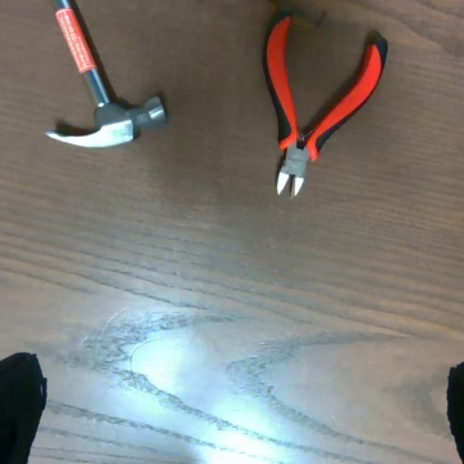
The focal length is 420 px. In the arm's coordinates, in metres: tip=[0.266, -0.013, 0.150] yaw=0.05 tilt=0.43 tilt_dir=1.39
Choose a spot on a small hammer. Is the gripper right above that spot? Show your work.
Small hammer: pixel (121, 121)
Going straight down, the gripper lands at: (220, 276)
Error right in the image: about -0.057 m
Error up in the image: about 0.089 m
Image right, in the arm's axes = (cos(yaw), sin(yaw)) = (cos(0.05), sin(0.05)) = (0.999, 0.050)
Image up, in the arm's axes = (-sin(yaw), cos(yaw)) = (-0.050, 0.999)
Move = error right * image right + error up * image up = -0.057 * (0.999, 0.050) + 0.089 * (-0.050, 0.999) = (-0.061, 0.086) m
Goal = tip + move = (0.266, -0.013) + (-0.061, 0.086) = (0.205, 0.073) m
Length of the move = sqrt((-0.061)^2 + 0.086^2) = 0.105 m
Lined up (within 0.02 m)? 0.105 >= 0.02, so no
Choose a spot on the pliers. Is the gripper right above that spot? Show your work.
Pliers: pixel (302, 146)
Going straight down, the gripper lands at: (220, 276)
Error right in the image: about 0.047 m
Error up in the image: about 0.078 m
Image right, in the arm's axes = (cos(yaw), sin(yaw)) = (cos(0.05), sin(0.05)) = (0.999, 0.050)
Image up, in the arm's axes = (-sin(yaw), cos(yaw)) = (-0.050, 0.999)
Move = error right * image right + error up * image up = 0.047 * (0.999, 0.050) + 0.078 * (-0.050, 0.999) = (0.043, 0.080) m
Goal = tip + move = (0.266, -0.013) + (0.043, 0.080) = (0.309, 0.067) m
Length of the move = sqrt(0.043^2 + 0.080^2) = 0.091 m
Lined up (within 0.02 m)? 0.091 >= 0.02, so no
